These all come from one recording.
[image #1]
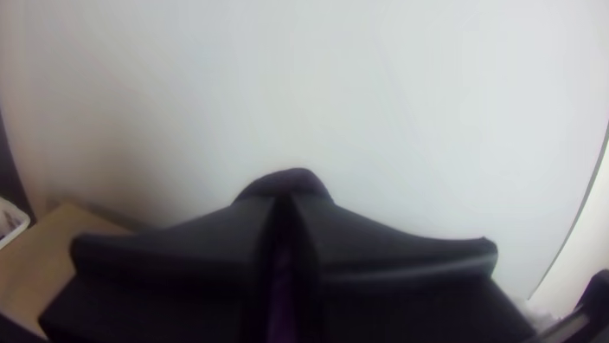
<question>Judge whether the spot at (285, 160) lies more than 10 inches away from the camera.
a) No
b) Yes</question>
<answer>b</answer>
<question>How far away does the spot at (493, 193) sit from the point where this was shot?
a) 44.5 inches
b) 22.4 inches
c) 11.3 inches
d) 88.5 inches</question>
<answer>b</answer>
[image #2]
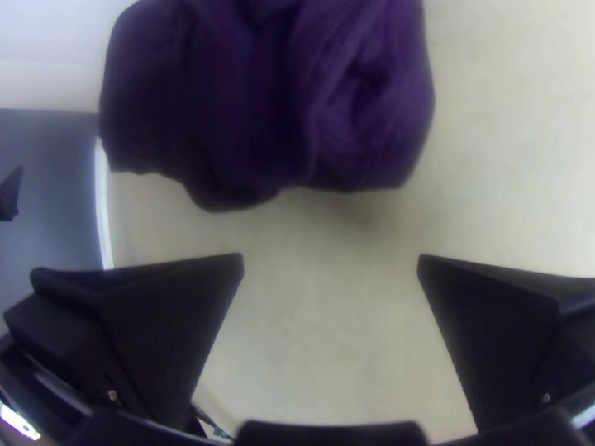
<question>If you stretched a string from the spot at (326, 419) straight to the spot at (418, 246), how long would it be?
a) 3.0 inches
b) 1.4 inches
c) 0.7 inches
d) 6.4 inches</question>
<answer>d</answer>
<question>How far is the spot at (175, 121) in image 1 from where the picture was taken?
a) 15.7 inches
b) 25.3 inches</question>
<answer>b</answer>
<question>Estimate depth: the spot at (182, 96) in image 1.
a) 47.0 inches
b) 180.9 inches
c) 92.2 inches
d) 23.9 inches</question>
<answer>d</answer>
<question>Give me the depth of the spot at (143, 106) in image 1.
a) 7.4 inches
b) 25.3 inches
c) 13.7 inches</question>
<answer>b</answer>
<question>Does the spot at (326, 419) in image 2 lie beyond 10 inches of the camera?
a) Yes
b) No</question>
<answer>b</answer>
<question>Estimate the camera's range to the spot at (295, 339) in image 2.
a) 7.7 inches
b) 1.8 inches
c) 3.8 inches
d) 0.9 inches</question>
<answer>a</answer>
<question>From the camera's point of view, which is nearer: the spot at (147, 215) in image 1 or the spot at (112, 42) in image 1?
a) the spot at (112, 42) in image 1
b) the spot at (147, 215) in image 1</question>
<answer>a</answer>
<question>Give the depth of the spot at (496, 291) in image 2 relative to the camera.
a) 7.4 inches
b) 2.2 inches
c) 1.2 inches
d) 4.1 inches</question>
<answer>b</answer>
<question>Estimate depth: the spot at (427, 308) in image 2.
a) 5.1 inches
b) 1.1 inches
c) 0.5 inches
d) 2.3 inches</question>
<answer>a</answer>
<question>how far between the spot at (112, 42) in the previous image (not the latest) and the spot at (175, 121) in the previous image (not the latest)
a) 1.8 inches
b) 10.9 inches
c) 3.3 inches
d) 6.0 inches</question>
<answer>b</answer>
